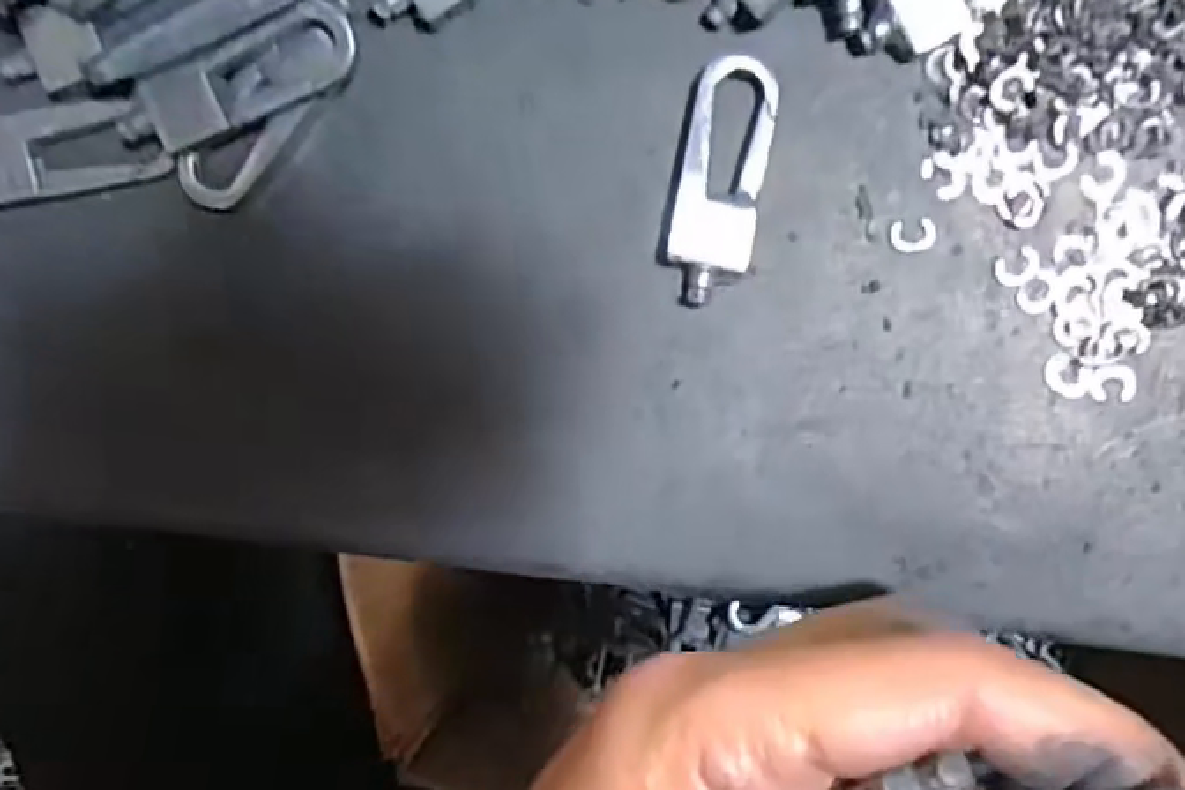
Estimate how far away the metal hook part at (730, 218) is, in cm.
18.2
